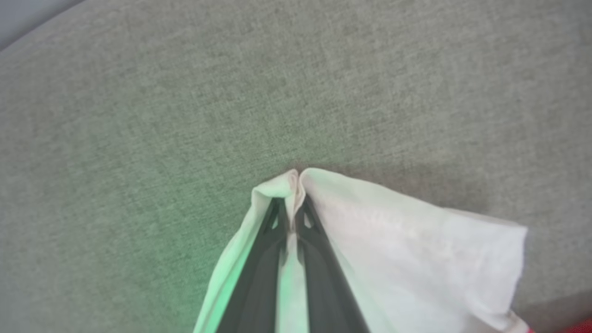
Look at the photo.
In camera coordinates, the surface at (235, 141) has a depth of 4 inches.
Measured from the camera, the surface at (242, 188) is 4 inches away.
The camera is separated from the surface at (200, 119) by 4 inches.
The actual distance between the surface at (204, 34) and the surface at (235, 141) is close to 2 inches.
